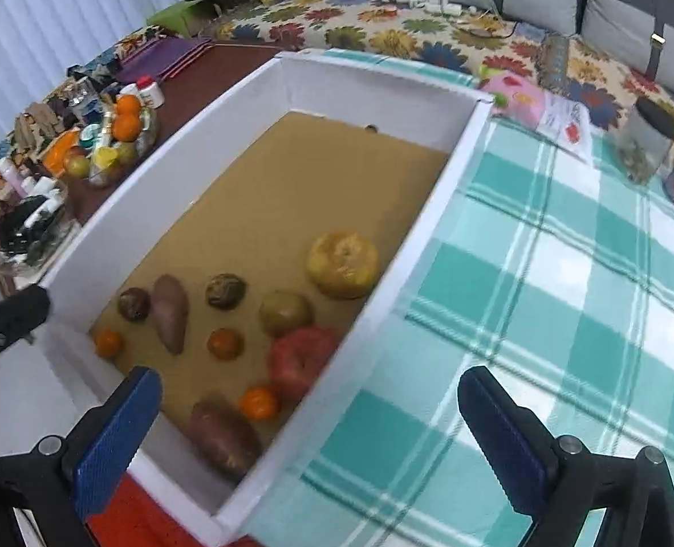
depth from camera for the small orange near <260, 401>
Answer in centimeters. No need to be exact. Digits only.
28
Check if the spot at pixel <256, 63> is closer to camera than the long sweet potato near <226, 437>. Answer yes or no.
No
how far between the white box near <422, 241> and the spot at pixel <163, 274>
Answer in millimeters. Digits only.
270
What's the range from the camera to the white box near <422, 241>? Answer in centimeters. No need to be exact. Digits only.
26
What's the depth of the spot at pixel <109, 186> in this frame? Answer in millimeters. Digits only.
593
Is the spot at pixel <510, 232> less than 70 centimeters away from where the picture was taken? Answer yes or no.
Yes
